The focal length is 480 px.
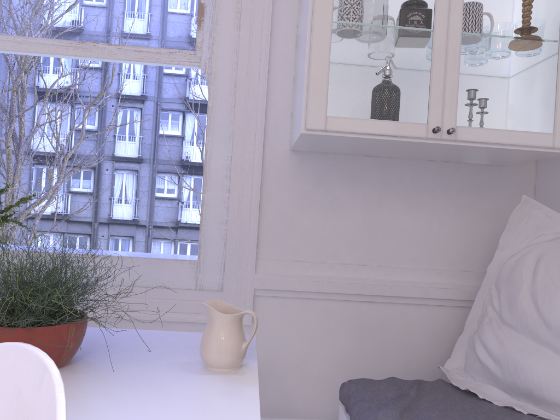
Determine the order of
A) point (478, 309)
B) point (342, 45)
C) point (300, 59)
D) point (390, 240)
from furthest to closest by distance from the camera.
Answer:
point (390, 240), point (478, 309), point (300, 59), point (342, 45)

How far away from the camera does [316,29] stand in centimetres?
140

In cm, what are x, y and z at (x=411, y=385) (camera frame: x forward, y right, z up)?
(153, 42, -55)

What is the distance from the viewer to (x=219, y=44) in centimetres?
181

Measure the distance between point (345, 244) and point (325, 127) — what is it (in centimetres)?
56

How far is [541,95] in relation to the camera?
1441mm

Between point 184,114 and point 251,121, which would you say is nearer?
point 251,121

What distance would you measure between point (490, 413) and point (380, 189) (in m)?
0.82

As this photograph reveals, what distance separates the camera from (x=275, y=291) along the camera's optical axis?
1770mm

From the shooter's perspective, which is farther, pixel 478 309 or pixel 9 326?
pixel 478 309

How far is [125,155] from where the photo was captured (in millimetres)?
5036

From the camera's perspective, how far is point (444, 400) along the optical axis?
1.41 metres

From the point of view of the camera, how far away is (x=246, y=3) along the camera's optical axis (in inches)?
70.1

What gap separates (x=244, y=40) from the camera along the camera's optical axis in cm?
178

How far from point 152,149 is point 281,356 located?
3.72 m

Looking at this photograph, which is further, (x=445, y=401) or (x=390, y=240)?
(x=390, y=240)

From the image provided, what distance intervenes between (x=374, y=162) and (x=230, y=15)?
30.3 inches

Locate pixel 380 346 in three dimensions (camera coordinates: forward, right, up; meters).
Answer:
(1.81, 0.38, -0.51)

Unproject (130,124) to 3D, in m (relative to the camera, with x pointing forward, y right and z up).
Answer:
(5.04, -1.55, 0.88)

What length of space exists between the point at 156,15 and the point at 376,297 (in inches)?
54.4

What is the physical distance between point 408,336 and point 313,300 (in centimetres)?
38

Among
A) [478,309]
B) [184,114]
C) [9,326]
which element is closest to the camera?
[9,326]

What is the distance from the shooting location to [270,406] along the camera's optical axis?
1.78 meters
